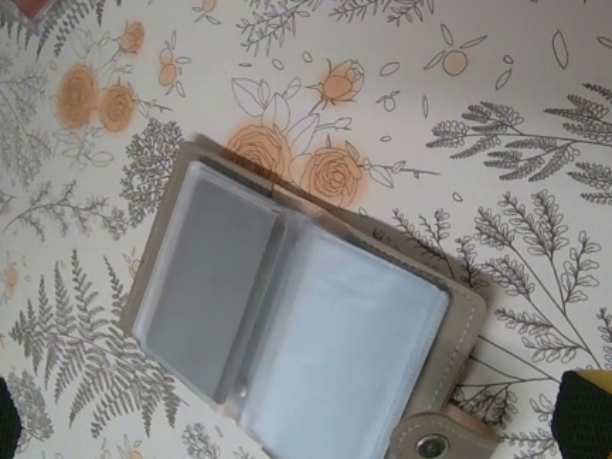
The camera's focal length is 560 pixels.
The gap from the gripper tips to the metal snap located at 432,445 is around 93 millimetres.
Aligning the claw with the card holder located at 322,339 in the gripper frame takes 16 millimetres right and 72 millimetres down.
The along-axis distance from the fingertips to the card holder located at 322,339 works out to 101 millimetres.
